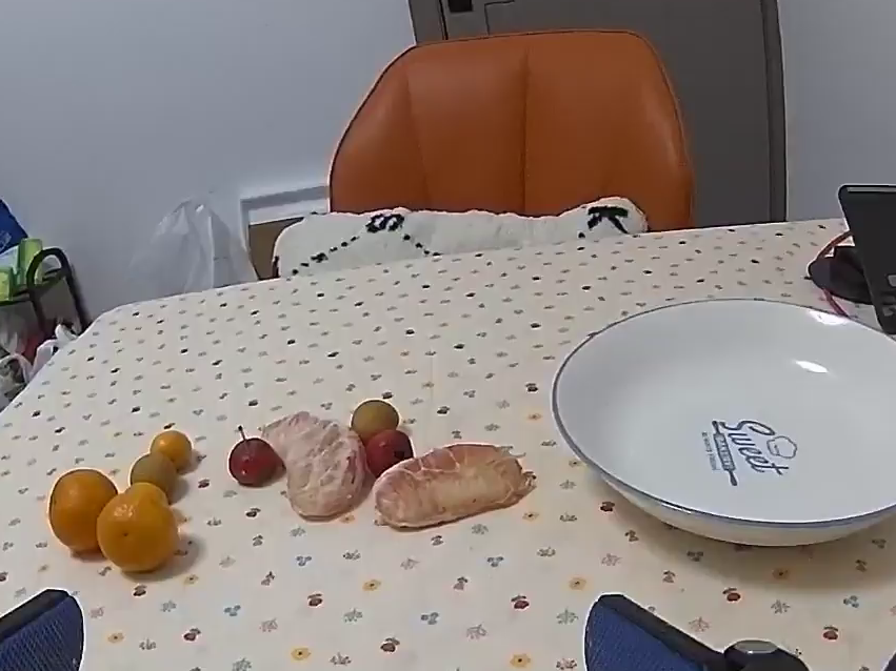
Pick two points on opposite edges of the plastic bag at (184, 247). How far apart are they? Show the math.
True span: about 24.5 cm
Endpoints: (138, 256), (239, 237)
Span in pixels = sqrt((239 - 138)^2 + (256 - 237)^2) = 103 px
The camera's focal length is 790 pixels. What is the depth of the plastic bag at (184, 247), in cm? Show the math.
Distance = focal length * true span / span in pixels = 790 * 24.5 / 103 = 187.9 cm
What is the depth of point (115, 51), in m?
1.746
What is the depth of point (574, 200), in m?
0.909
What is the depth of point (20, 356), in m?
1.746
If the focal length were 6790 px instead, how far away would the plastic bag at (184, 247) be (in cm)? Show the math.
Distance = focal length * true span / span in pixels = 6790 * 24.5 / 103 = 1615.1 cm
